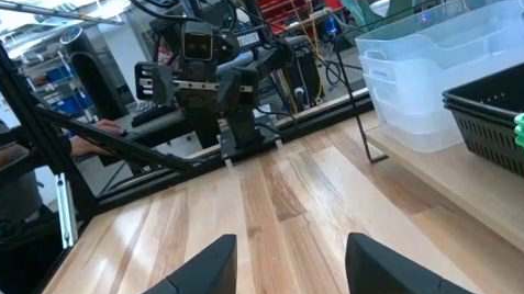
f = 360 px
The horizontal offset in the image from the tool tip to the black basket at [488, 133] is 18.7 cm right.
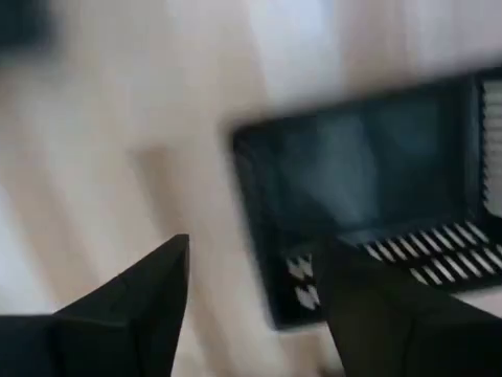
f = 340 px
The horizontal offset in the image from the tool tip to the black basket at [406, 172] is 10.8 cm right.
